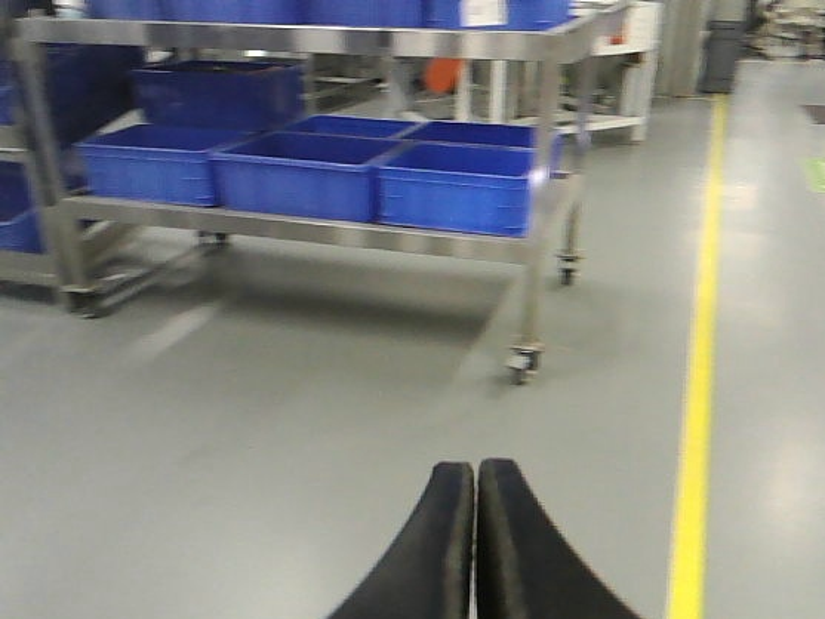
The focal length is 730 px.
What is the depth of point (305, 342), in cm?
222.2
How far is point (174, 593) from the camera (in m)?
1.336
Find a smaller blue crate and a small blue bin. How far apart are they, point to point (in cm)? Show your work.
Smaller blue crate: at (439, 185), depth ~ 195.7 cm
Small blue bin: at (285, 174), depth ~ 204.9 cm
Gap in the image plane ~ 43.5 cm
Depth gap = 204.9 - 195.7 = 9.2 cm
Straight-line distance = sqrt(gap in the image plane**2 + depth gap**2) = sqrt(43.5**2 + 9.2**2) = 44.5 cm
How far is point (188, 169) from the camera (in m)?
2.139
